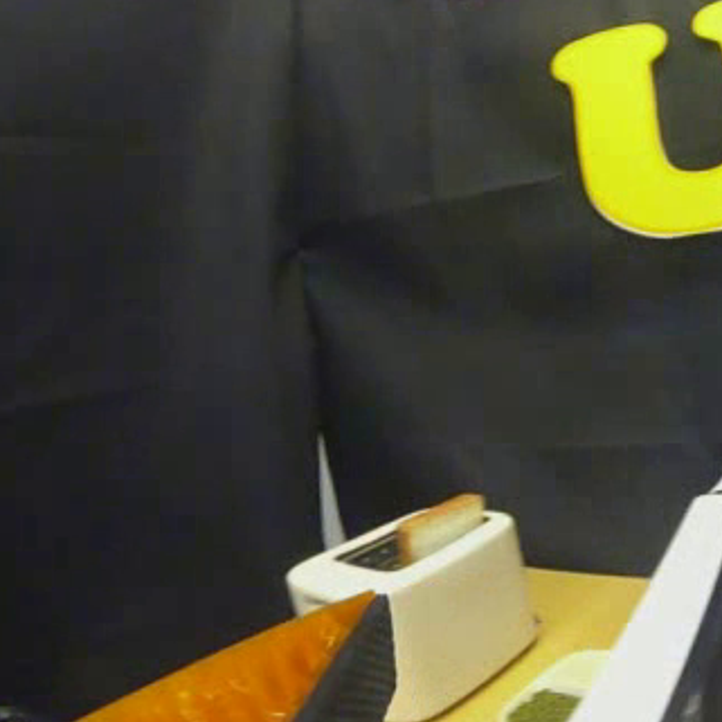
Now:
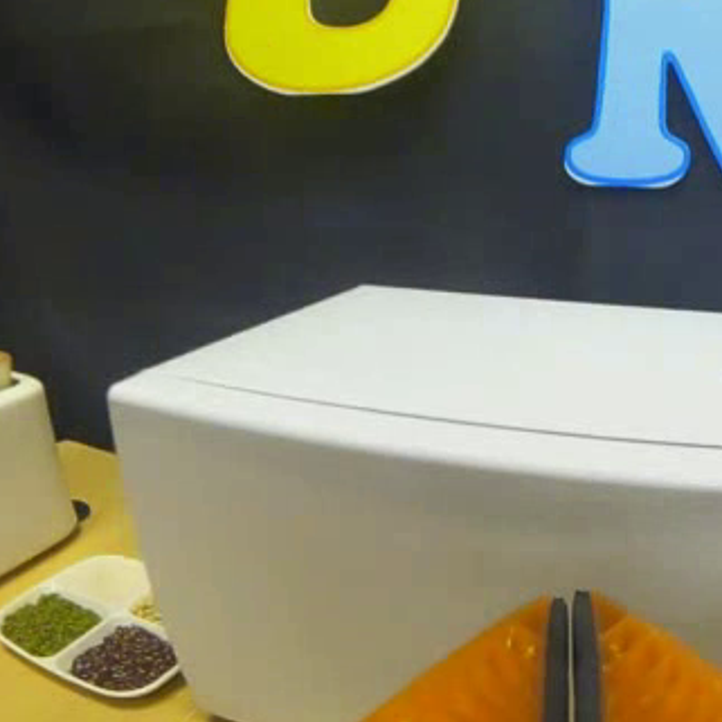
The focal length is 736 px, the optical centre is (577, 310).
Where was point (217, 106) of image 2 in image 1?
[581, 252]
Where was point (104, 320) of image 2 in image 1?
[524, 461]
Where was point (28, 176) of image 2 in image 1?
[412, 330]
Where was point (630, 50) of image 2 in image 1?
out of view
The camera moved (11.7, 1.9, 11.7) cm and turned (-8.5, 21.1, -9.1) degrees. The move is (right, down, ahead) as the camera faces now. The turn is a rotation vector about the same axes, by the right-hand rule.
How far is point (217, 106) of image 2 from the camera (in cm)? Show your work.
In image 1: (581, 252)
Lens distortion: too large to triangulate
Depth ≈ 67.8 cm
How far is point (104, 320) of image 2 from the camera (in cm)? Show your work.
In image 1: (524, 461)
Lens distortion: too large to triangulate
Depth ≈ 70.7 cm
